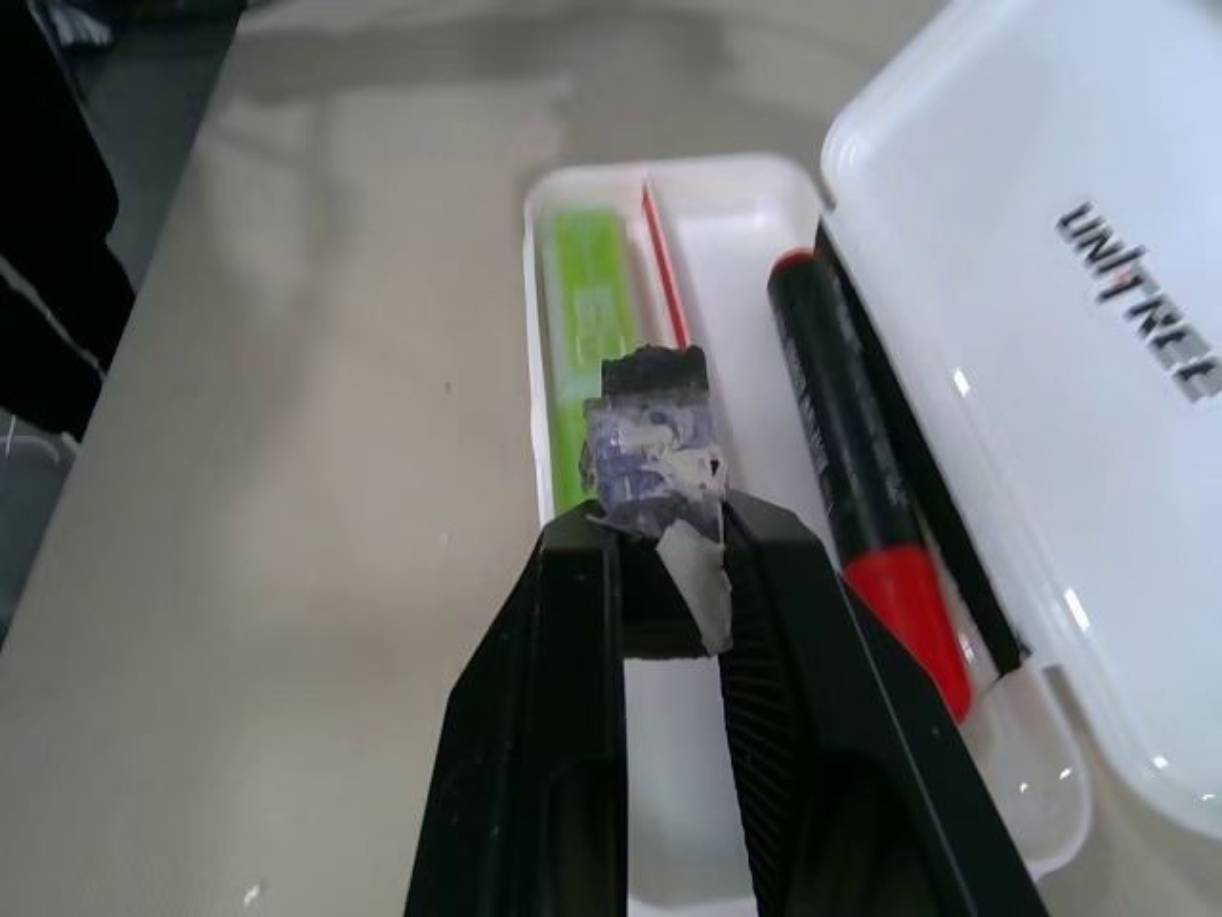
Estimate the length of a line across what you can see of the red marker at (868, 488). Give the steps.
Actual size ≈ 1.7 cm
Edge pixels: (826, 503), (902, 478)
Apparent size = √((902 − 826)² + (503 − 478)²) = 80 px
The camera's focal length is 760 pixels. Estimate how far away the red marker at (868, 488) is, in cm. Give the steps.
Depth = focal length × actual size ÷ apparent size = 760 × 1.7 ÷ 80 = 16.1 cm
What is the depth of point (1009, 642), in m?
0.147
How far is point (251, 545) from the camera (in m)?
0.183
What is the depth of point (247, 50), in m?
0.327
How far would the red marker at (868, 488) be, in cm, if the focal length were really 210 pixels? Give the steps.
Depth = focal length × actual size ÷ apparent size = 210 × 1.7 ÷ 80 = 4.5 cm
